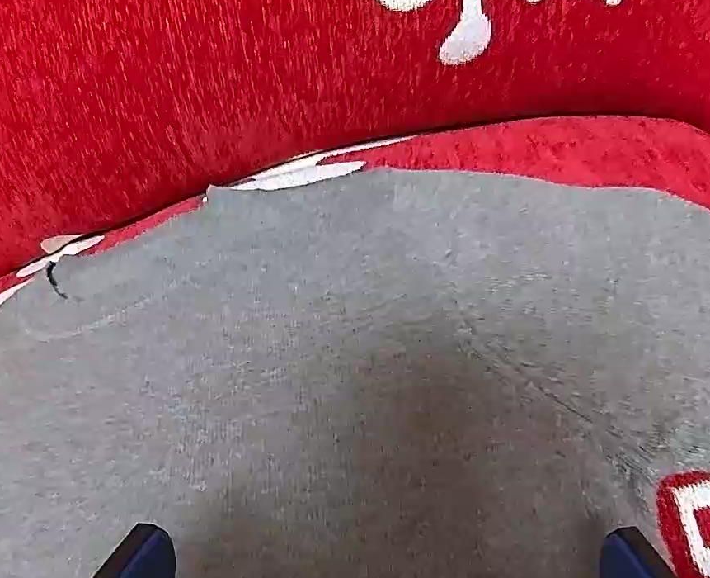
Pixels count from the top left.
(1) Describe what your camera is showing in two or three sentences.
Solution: A grey piece of fabric fills most of the view, with a red and white design partly visible at the lower right edge. Behind it is plush red fabric with white markings. Two dark blue gripper tips poke in at the bottom corners.
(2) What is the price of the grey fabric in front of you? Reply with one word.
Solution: Unknown
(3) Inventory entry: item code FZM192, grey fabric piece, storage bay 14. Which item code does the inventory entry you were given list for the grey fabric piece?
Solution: The item code listed is FZM192.
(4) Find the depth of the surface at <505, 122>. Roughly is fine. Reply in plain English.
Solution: The surface at <505, 122> sits about 308 mm away.
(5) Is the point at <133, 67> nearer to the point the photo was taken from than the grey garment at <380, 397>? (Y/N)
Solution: N
